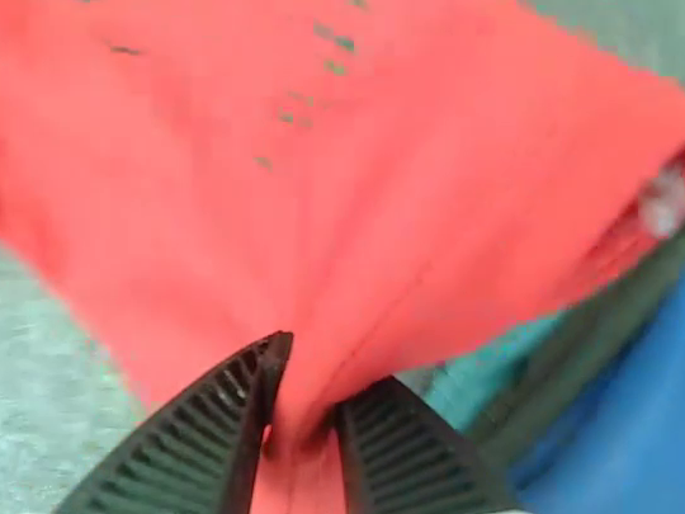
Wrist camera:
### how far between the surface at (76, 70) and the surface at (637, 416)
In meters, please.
0.211 m

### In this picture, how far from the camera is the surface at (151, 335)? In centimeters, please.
Roughly 20.3 cm.

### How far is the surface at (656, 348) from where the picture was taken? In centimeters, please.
Estimated at 18.6 cm.

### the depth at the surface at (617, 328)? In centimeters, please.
That's 19.1 cm.

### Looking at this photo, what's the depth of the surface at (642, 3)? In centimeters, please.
Roughly 19.2 cm.

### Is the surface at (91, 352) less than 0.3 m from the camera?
yes

